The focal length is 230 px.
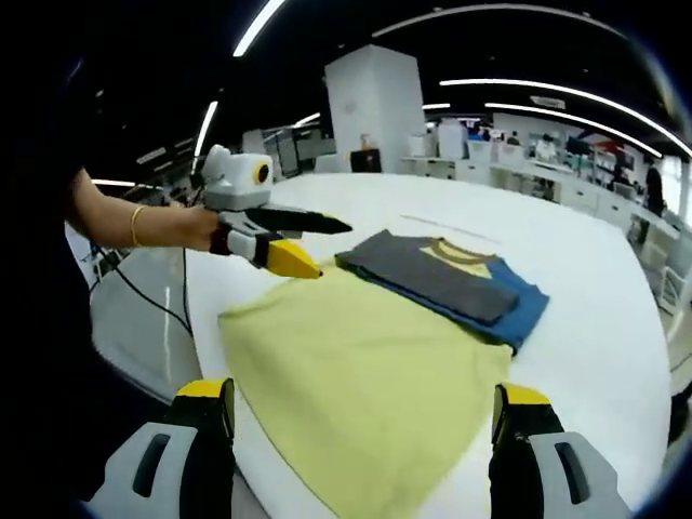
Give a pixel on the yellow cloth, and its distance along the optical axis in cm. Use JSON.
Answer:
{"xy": [357, 368], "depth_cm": 23.1}

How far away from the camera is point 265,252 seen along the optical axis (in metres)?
0.175

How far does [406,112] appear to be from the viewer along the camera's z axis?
2.599 meters

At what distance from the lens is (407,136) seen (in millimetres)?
2756

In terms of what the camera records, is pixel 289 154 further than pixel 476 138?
Yes

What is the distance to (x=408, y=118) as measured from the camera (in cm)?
265.5

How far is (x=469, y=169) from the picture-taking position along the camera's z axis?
197.9 cm

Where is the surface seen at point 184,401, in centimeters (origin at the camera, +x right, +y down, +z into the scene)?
(-7.5, 5.3, 6.7)

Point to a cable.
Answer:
(146, 297)

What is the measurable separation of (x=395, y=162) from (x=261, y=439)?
3189mm

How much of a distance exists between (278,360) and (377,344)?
121 millimetres

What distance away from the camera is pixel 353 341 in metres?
0.266

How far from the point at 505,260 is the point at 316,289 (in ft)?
1.146

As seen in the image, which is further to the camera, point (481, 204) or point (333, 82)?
point (333, 82)

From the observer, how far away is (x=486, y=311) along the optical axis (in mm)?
258

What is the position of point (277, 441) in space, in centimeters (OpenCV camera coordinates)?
(-7.6, 15.2, 16.4)

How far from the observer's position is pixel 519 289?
288 mm

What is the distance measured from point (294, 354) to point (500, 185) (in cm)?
280.7
